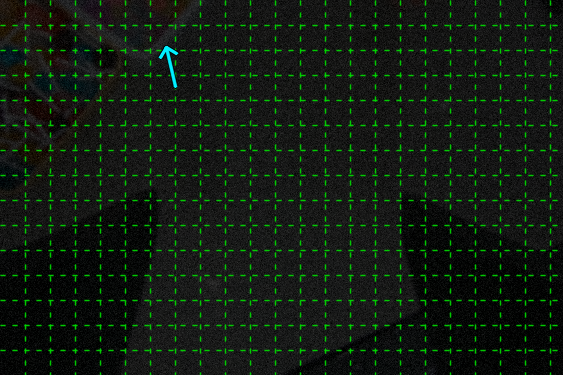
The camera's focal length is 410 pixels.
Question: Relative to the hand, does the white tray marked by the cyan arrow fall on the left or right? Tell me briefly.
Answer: Going by the photo, left.

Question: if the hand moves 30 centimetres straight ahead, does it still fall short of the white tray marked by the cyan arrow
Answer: No.

